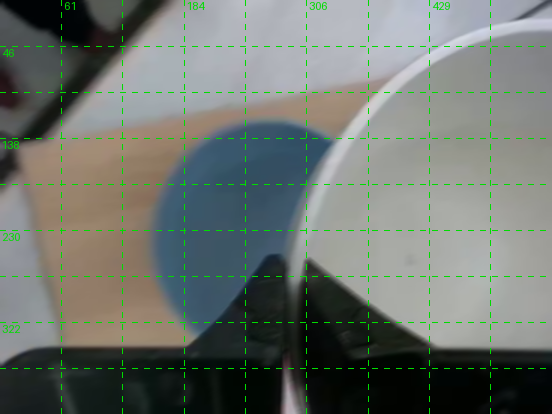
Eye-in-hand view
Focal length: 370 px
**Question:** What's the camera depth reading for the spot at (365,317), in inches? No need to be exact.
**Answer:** 3in

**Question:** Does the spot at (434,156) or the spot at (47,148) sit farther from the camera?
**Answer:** the spot at (47,148)

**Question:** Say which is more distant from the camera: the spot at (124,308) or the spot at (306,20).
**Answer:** the spot at (306,20)

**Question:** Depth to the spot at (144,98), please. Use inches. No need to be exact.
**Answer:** 14in

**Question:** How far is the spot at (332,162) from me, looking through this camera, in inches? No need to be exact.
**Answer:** 4in

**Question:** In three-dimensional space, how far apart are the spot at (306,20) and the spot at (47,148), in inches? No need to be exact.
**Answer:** 12in

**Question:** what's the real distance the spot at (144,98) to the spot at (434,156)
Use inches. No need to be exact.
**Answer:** 12in

